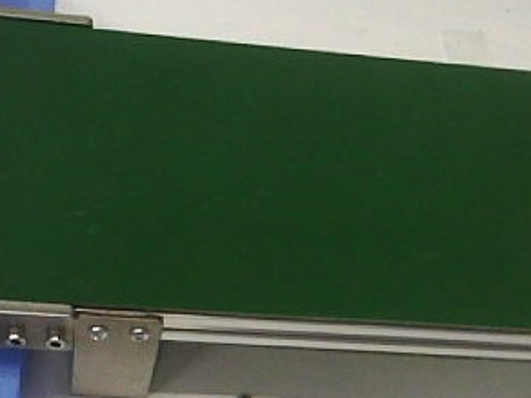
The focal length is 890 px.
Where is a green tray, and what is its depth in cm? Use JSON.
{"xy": [153, 188], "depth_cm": 36.3}
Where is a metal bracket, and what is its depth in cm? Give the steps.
Position in the image: (117, 346)
Edges: (75, 352), (155, 357)
Size in pixels = √((155 - 75)² + (357 - 352)²) = 80 px
Physical size ≈ 3.2 cm
Distance from the camera = focal length × physical size / size in pixels = 890 × 3.2 / 80 = 35.6 cm
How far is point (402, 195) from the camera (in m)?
0.38
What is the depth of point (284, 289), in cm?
34.7
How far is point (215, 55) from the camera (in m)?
0.41
